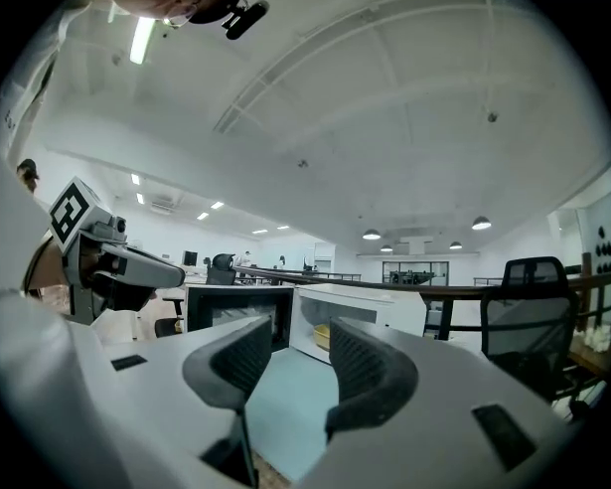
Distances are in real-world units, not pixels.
What's the distance between the spot at pixel (183, 173) and the spot at pixel (196, 171)? A rough figure will do. -> My estimate is 21 cm.
How far does the spot at pixel (281, 168) sit from the container at (323, 335)? A rough figure will do. -> The distance is about 337 cm.
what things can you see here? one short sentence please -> there's a pair of black gripper fingers, an open microwave-like box, a mesh office chair, a cube with a black and white marker, and ceiling lights.
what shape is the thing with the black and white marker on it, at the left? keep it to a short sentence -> it's shaped like a cube.
Is the separation between the spot at pixel (289, 102) and the camera under 300 cm? (Y/N) -> Y.
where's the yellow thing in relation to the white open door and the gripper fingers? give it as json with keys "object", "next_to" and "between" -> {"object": "yellow thing", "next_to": "white open door", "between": "gripper fingers"}
how far is it the spot at pixel (343, 191) to the spot at pixel (289, 102)
A rough figure will do. -> Looks like 262 cm.
